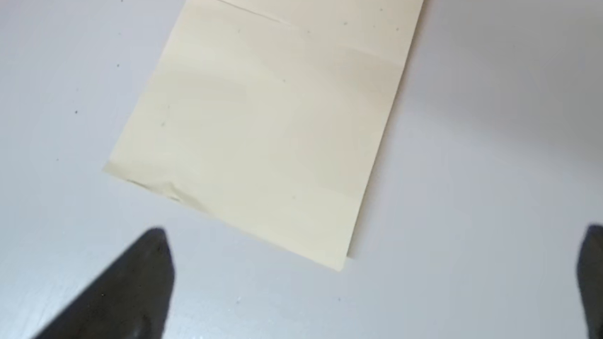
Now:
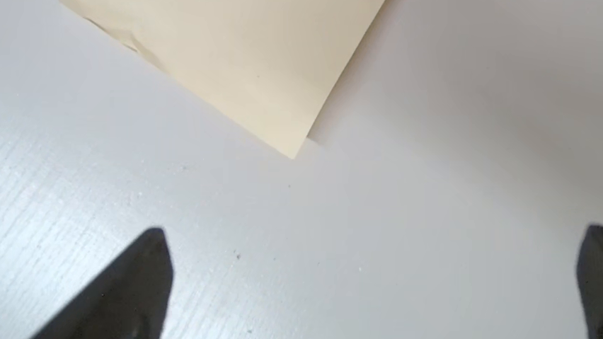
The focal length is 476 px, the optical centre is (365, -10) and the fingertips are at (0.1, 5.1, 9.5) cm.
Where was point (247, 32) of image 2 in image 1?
[273, 157]
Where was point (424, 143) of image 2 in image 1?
[462, 226]
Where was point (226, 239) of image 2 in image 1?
out of view
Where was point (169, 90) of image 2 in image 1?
[212, 230]
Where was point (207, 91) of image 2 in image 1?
[247, 222]
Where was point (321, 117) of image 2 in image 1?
[358, 226]
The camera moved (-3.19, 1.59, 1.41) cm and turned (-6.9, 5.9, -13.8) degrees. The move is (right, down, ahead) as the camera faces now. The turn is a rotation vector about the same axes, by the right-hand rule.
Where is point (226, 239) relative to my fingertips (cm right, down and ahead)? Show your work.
In image 1: out of view, so can't triangulate
Estimated depth ≈ 23.4 cm
Right of the camera ≈ -6.8 cm
Down from the camera ≈ 11.4 cm
Offset = (right, down, depth) − fingertips = (-6.8, 11.4, 23.4) − (0.1, 5.1, 9.5) = (-6.9, 6.3, 13.9) cm
Would closing now pinch that exact spot? no
